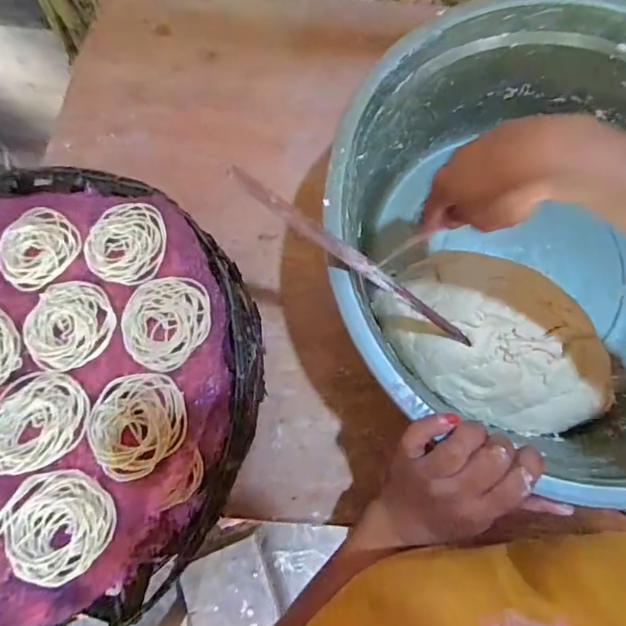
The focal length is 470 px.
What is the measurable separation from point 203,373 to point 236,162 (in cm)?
29.0

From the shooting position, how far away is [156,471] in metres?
0.38

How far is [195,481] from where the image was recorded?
1.252ft

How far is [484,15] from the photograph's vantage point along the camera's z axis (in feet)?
1.28

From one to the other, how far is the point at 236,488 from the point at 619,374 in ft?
1.31

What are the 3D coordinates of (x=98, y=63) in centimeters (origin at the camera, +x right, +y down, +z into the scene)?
(-26.8, -31.4, 58.4)

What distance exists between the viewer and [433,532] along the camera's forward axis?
34.0 cm

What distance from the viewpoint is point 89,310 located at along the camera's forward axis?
0.42 metres

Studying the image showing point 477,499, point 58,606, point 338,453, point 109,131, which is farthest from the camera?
point 109,131

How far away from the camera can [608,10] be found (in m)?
0.38

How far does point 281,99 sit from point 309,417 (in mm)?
378

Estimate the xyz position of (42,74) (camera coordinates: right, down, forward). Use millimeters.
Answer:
(-529, -471, 925)

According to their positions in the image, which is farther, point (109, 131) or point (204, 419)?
point (109, 131)

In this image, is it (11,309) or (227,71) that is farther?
(227,71)

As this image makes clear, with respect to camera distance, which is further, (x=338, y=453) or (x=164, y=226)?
(x=338, y=453)

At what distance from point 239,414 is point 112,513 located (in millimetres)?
111

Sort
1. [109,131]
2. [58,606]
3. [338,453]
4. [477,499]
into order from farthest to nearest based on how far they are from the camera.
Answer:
1. [109,131]
2. [338,453]
3. [58,606]
4. [477,499]

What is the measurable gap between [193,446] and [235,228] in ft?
0.81

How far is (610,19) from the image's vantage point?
386mm

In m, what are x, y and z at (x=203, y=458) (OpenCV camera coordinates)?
(-0.082, 0.108, 0.386)

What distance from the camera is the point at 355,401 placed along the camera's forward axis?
494 mm

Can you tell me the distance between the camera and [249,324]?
1.521 ft

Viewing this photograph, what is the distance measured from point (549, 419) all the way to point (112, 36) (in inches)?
26.17
